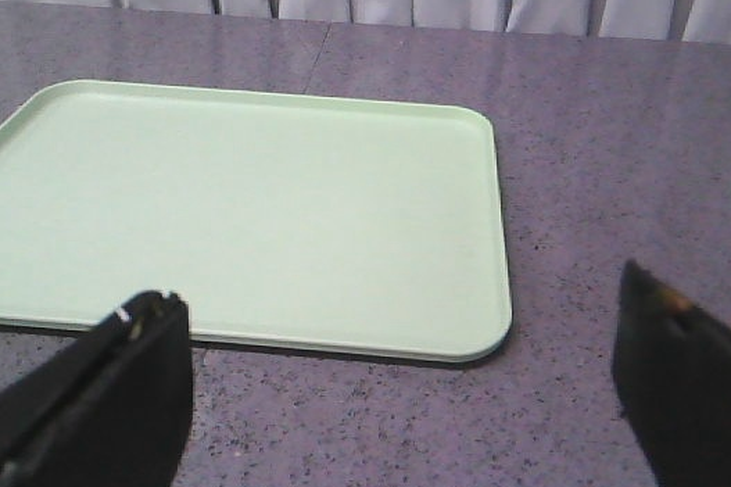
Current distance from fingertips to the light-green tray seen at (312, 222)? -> 13.4 inches.
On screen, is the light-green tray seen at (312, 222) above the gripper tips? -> Yes.
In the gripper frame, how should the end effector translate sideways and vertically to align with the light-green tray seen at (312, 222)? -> Left 2.1 inches, then down 5.3 inches.
